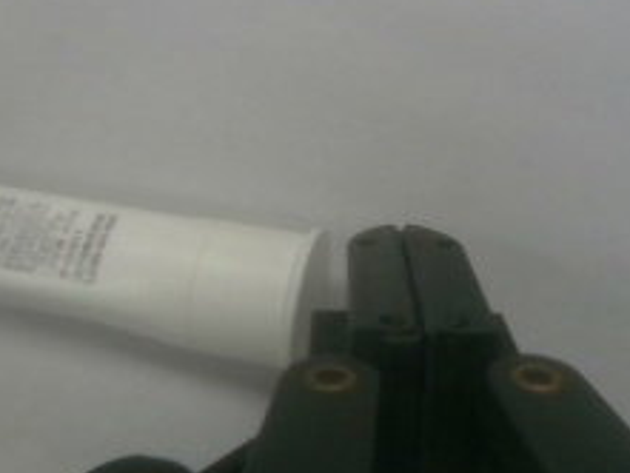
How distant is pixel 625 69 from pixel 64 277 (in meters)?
0.128

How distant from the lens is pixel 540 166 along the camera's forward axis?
0.132 meters

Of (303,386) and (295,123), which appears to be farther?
(295,123)

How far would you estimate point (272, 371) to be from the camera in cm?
12.0

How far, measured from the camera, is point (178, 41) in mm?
153

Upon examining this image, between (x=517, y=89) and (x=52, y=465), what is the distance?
0.124 meters

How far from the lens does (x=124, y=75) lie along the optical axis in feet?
0.495

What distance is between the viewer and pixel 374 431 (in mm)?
61

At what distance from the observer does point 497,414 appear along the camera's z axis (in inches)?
2.59

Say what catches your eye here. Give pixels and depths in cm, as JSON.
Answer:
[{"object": "tube", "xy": [84, 266], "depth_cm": 10.7}]

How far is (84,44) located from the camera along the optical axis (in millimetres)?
155

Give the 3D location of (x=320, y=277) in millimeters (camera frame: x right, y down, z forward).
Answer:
(1, 6, 91)

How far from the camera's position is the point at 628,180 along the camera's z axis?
0.129m

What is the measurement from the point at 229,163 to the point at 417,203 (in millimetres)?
42

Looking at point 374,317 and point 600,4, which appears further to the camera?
point 600,4

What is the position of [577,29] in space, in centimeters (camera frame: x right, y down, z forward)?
(6.3, -5.0, 14.6)

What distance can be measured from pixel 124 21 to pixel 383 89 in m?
0.068

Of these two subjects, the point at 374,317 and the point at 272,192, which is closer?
the point at 374,317
